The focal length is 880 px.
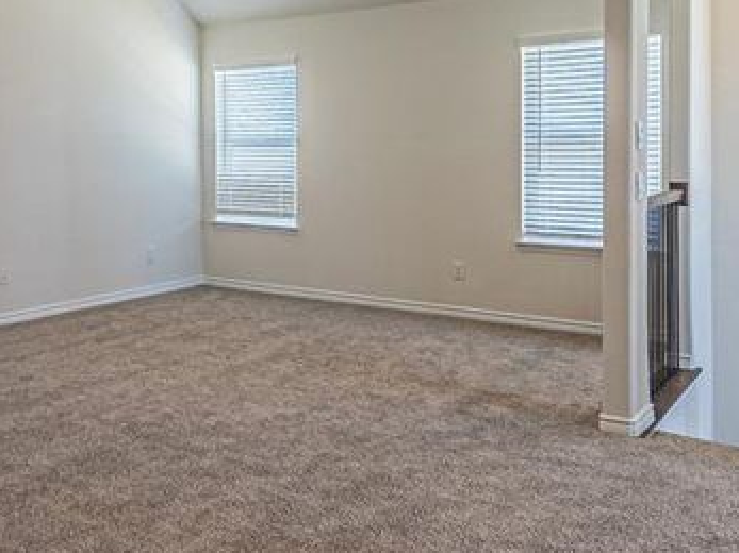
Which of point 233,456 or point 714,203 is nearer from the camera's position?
point 233,456

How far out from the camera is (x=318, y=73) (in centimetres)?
712

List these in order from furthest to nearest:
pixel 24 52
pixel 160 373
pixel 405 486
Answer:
pixel 24 52, pixel 160 373, pixel 405 486

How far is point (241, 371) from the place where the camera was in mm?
5033

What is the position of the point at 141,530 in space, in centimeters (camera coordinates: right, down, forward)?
(-77, 84, 297)

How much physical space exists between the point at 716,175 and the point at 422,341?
7.02ft

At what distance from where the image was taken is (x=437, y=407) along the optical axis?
14.9 feet

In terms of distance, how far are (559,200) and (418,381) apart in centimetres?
204

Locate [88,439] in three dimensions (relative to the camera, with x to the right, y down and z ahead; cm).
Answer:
(-122, 70, 378)

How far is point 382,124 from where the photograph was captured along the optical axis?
691cm

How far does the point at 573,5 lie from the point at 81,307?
409cm

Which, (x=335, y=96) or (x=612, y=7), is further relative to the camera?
(x=335, y=96)

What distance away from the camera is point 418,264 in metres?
6.89

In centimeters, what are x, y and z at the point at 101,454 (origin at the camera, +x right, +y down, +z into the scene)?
(-111, 73, 362)

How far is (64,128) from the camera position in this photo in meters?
6.23

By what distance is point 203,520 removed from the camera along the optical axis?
3.09 meters

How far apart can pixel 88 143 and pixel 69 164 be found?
0.26 m

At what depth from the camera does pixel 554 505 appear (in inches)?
135

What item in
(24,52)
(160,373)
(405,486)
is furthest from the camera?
(24,52)

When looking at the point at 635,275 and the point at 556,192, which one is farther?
the point at 556,192

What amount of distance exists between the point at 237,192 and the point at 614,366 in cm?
427

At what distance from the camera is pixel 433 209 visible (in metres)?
6.79

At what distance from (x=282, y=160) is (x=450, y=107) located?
61.7 inches
